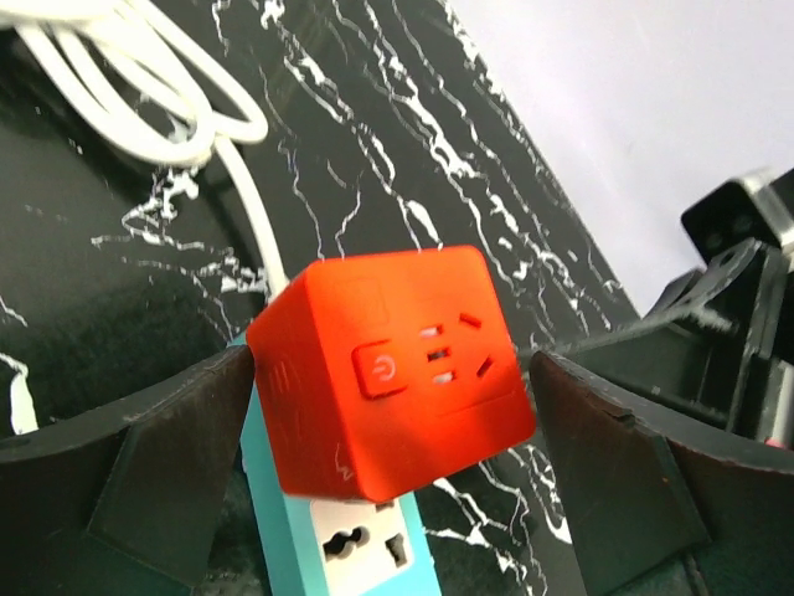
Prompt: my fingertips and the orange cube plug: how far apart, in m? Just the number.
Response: 0.032

